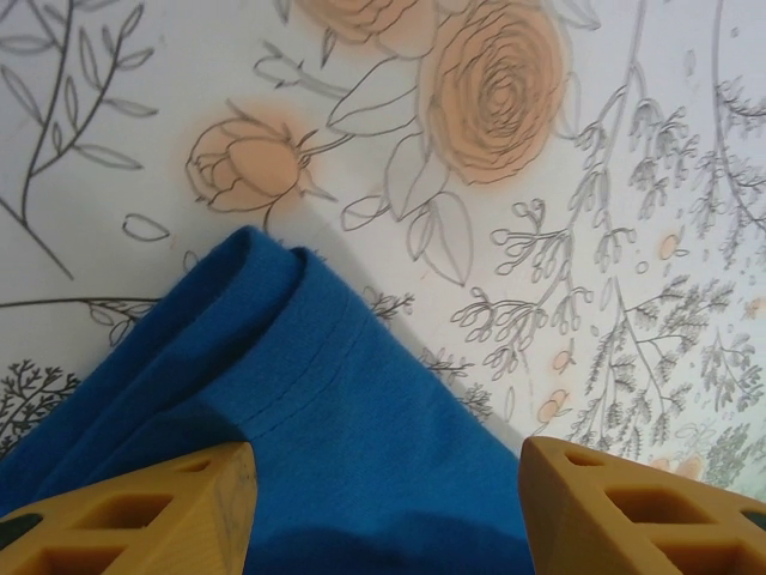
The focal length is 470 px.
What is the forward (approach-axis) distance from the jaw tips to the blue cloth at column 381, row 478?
around 1.6 centimeters
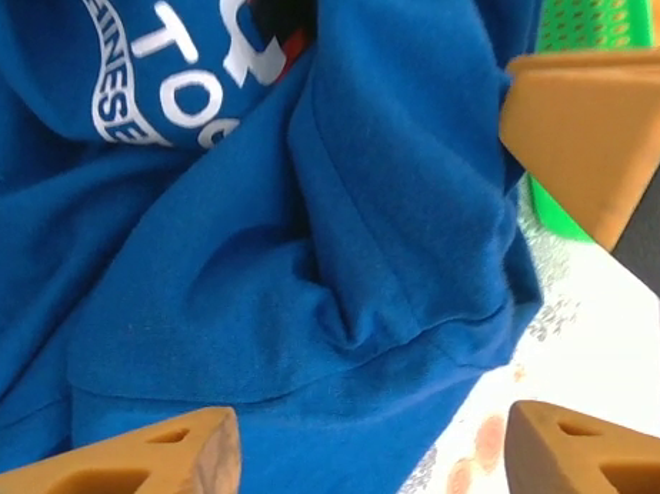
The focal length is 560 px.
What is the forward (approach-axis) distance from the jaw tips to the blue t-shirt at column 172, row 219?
around 4.1 centimeters
